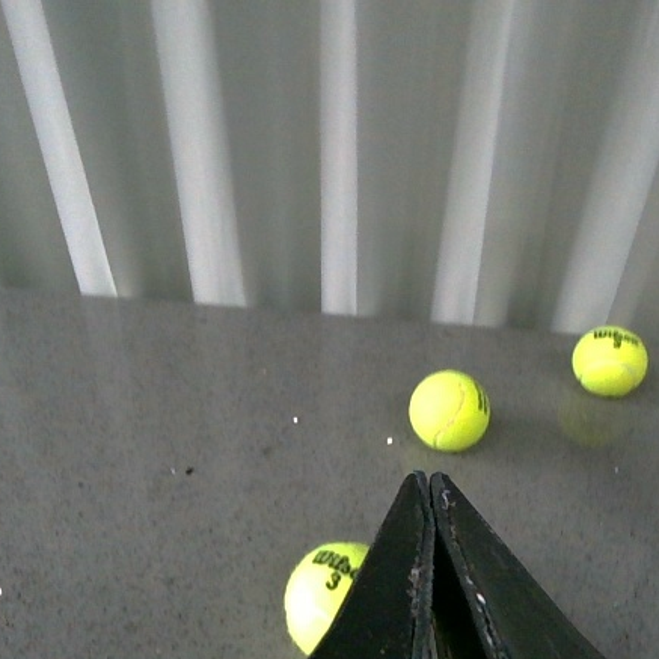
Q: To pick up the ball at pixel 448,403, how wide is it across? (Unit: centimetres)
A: 7
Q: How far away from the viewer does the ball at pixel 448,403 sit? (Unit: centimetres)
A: 49
